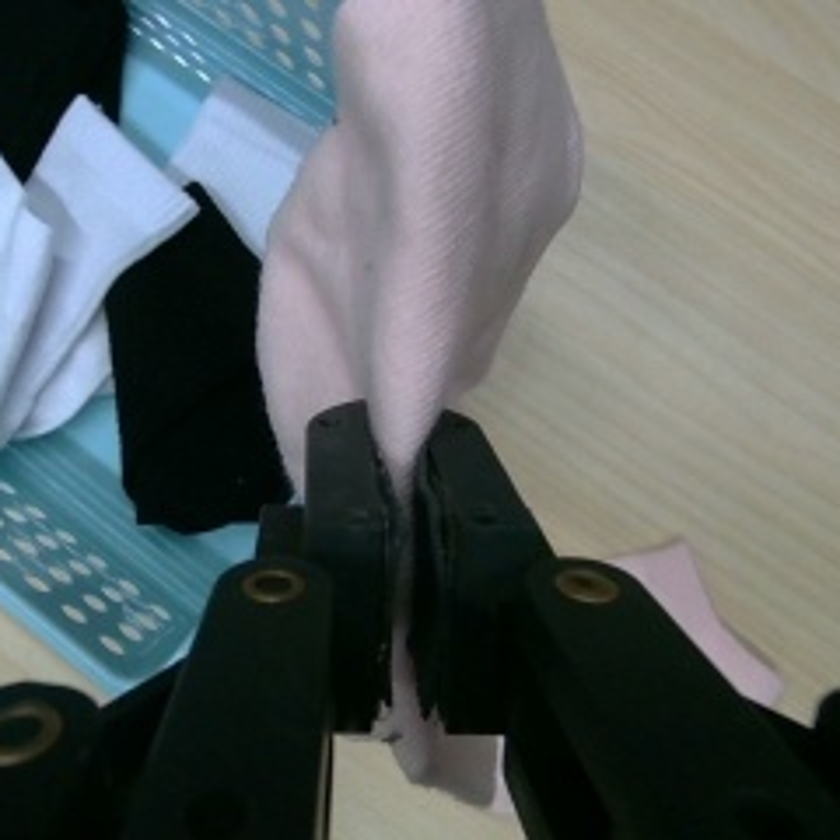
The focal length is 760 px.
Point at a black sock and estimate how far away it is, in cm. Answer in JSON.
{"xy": [201, 456], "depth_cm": 28.1}
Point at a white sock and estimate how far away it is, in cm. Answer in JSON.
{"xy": [246, 145], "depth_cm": 30.2}
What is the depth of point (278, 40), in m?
0.278
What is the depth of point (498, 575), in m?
0.077
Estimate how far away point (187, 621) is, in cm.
28.3
